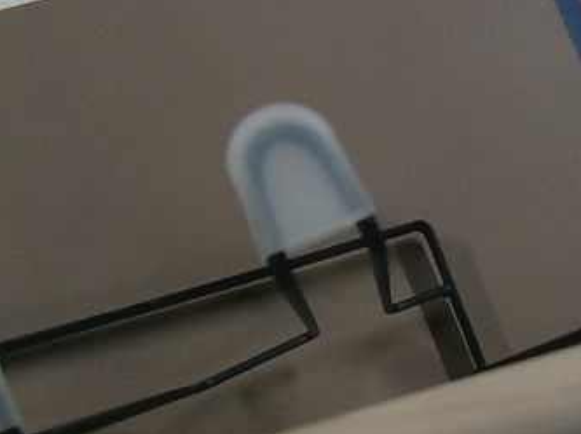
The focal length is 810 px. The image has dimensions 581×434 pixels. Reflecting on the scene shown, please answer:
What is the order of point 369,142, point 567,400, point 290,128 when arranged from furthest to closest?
point 369,142, point 290,128, point 567,400

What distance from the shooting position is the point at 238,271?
0.301 metres

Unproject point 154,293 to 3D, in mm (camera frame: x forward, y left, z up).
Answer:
(301, 49, -28)

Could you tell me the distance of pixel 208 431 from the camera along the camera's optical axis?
0.284 m

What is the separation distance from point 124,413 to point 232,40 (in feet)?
0.481

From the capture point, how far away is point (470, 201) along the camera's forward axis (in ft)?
0.992

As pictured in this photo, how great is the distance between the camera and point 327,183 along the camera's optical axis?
137mm

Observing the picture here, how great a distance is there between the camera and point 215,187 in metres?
0.309

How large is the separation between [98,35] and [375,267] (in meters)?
0.142

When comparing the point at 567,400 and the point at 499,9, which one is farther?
the point at 499,9

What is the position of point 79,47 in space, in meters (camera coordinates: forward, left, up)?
(0.327, 0.081, 0.066)

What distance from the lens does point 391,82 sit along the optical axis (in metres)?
0.317

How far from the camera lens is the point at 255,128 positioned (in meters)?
0.141

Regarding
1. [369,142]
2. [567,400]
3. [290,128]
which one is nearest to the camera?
[567,400]

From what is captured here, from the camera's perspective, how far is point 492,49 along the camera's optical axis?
0.318 meters

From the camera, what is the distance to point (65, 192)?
0.312 metres

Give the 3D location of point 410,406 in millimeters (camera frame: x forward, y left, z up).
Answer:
(110, -16, -26)

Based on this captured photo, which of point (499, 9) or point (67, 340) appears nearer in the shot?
point (67, 340)

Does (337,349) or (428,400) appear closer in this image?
(428,400)

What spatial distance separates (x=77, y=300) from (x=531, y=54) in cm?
19.7

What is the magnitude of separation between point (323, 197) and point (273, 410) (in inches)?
6.48

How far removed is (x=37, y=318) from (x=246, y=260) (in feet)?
0.250

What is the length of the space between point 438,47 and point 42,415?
0.200 meters
